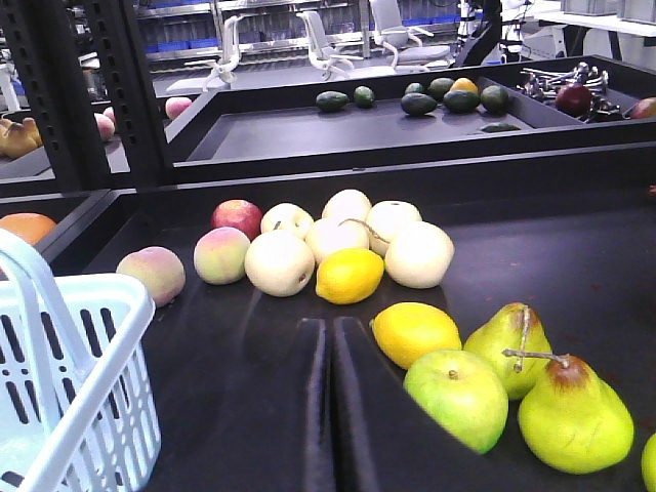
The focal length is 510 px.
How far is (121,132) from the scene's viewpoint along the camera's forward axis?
83.0 cm

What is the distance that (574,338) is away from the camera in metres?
0.519

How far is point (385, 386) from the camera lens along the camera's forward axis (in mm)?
86

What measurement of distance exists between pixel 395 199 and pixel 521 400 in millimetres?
454

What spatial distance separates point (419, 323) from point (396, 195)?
39.9 cm

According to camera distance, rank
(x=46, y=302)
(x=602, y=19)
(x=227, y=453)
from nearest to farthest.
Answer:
(x=227, y=453), (x=46, y=302), (x=602, y=19)

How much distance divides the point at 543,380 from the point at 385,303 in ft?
0.816

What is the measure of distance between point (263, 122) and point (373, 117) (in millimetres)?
320

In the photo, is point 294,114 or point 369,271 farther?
point 294,114

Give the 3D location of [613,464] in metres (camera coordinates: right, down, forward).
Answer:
(0.218, 0.178, 0.386)

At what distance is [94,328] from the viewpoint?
1.395ft

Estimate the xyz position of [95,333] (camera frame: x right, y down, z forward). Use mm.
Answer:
(-192, 87, 428)

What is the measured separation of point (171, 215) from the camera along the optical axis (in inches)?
33.98

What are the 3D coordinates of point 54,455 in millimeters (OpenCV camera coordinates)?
(-134, 111, 253)

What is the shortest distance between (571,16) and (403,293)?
2.722 meters

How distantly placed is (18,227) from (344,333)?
0.760m

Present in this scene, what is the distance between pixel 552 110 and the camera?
3.667ft

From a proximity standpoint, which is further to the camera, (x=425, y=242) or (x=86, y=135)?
(x=86, y=135)

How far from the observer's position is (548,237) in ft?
2.356

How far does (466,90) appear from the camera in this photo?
1.377 m

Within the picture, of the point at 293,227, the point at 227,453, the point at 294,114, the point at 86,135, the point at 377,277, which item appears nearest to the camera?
the point at 227,453

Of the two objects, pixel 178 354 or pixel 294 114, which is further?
pixel 294 114

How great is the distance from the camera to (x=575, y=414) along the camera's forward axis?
36.0 cm
